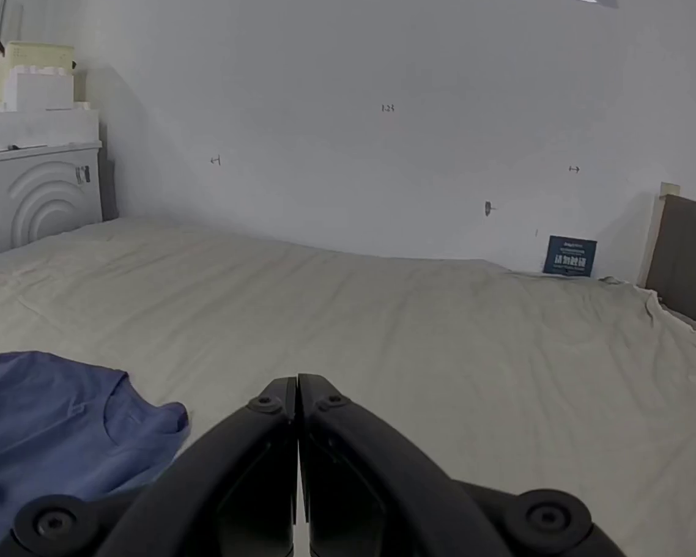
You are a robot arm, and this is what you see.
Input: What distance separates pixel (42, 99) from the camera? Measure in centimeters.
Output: About 86.6 cm.
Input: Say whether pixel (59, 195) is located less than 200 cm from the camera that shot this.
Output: Yes.
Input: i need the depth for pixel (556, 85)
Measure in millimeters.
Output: About 829 mm.
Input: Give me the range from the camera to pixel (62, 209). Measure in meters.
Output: About 1.073 m.
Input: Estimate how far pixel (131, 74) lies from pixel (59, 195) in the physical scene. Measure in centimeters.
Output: About 63.3 cm.
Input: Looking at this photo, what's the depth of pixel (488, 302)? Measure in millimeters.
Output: About 788 mm.
